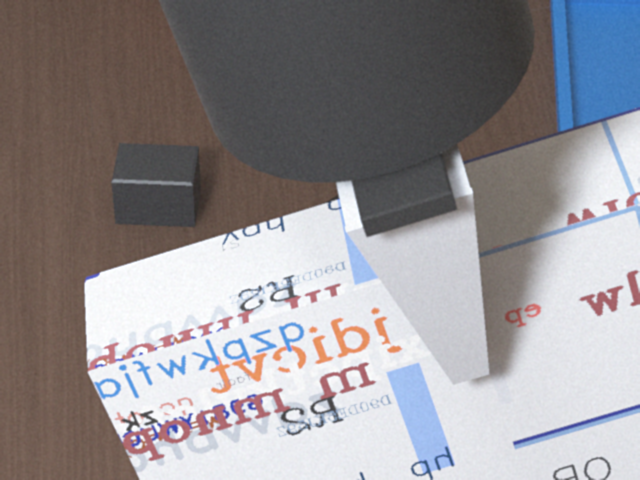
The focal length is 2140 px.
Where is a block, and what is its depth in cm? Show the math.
Location: (156, 185)
Opposite edges: (111, 183), (200, 186)
Size in the image = sqrt((200 - 111)^2 + (186 - 183)^2) = 89 px
Physical size: about 4.1 cm
Depth = focal length * physical size / size in the image = 2140 * 4.1 / 89 = 98.6 cm
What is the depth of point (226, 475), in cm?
55.8
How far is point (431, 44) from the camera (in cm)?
45.3
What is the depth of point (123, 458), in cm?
85.5
